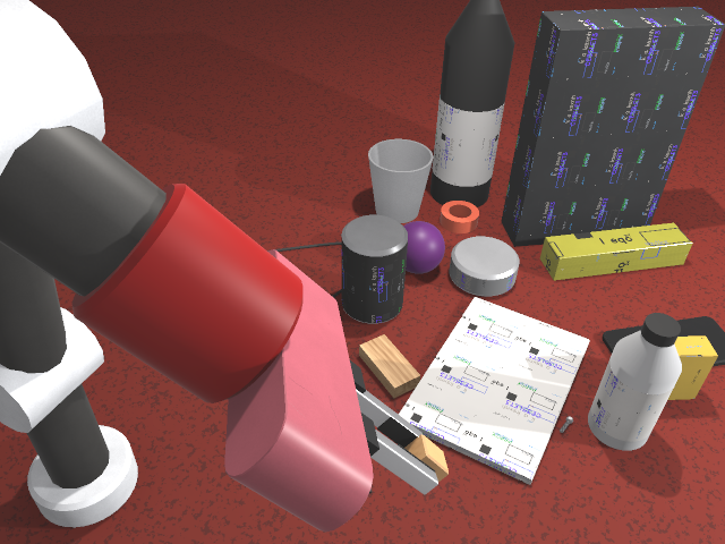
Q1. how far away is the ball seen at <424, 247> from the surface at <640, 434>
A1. 317 mm.

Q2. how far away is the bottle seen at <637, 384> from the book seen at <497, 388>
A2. 149 mm.

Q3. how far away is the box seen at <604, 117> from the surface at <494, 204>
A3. 227 mm.

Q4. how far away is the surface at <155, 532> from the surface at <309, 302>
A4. 362 mm.

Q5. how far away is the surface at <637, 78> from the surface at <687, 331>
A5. 298 mm.

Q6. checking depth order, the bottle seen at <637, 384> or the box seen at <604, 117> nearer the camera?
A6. The bottle.

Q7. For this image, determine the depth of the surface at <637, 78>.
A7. 748 mm.

